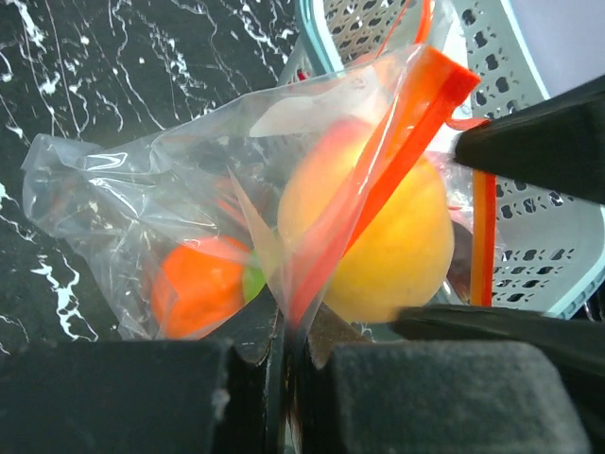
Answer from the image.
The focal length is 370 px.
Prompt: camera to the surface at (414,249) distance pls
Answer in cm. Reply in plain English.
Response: Depth: 14 cm.

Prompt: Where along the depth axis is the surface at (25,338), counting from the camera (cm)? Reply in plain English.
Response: The camera is 27 cm from the surface at (25,338).

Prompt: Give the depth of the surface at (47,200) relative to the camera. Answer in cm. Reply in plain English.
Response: The surface at (47,200) sits about 29 cm away.

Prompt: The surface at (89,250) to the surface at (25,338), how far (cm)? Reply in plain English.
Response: Approximately 8 cm.

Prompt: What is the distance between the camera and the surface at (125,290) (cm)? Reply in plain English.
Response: About 30 cm from the camera.

